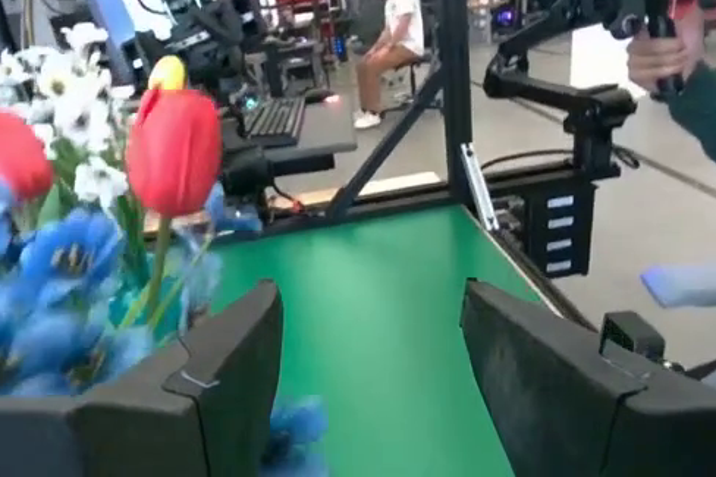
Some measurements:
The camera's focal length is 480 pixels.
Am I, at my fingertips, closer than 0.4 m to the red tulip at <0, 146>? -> Yes
